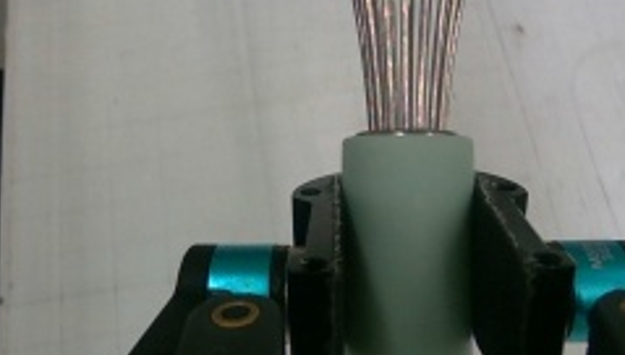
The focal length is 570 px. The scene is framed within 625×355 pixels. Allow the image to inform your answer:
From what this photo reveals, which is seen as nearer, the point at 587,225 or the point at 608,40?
the point at 587,225

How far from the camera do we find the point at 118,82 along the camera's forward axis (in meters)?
0.29

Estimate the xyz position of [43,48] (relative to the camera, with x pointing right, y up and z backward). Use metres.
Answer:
(-0.135, 0.065, -0.297)

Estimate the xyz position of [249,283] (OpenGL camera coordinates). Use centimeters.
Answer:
(-0.7, -1.3, -6.9)

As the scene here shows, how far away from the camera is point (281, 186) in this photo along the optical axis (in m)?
0.26

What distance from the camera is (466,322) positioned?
0.260 feet

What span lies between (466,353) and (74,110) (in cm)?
25.1

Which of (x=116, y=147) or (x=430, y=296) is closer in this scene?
(x=430, y=296)

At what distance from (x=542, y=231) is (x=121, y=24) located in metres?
0.23

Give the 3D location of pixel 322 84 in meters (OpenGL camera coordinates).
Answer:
(0.006, 0.045, -0.279)

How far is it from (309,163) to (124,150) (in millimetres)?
88

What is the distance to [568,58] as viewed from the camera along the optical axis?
0.28 m

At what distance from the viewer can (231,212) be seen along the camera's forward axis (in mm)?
258

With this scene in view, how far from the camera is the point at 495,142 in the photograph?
0.26m

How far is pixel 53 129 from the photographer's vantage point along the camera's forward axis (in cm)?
27.9

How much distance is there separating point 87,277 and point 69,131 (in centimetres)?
7.3

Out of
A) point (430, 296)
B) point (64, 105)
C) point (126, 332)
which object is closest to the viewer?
point (430, 296)

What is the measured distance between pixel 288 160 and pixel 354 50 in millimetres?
67

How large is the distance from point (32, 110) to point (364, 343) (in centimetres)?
25.6

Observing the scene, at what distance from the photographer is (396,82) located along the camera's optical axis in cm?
8.9

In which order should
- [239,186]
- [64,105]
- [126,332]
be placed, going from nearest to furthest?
[126,332] → [239,186] → [64,105]

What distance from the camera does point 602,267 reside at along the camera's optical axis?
0.222 ft
